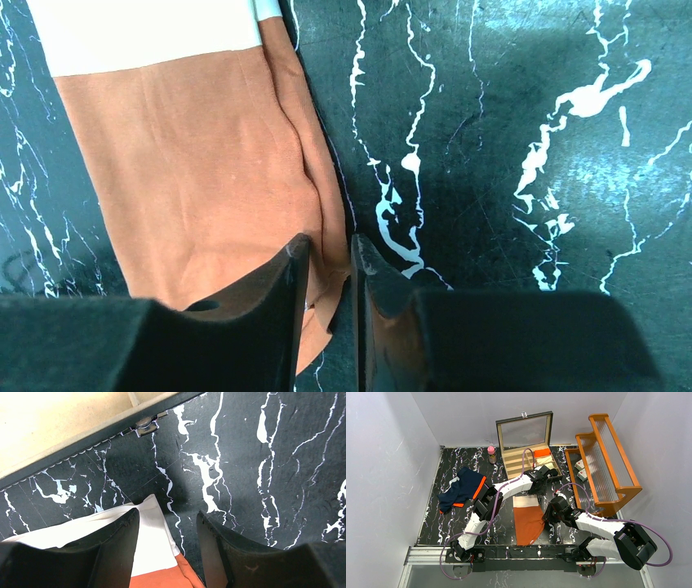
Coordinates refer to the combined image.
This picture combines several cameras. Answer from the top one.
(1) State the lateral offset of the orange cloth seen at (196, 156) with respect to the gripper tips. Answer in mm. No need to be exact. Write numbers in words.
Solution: left: sixty-four millimetres
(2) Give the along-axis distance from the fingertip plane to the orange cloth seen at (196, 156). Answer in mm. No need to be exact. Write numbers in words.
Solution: forty-three millimetres
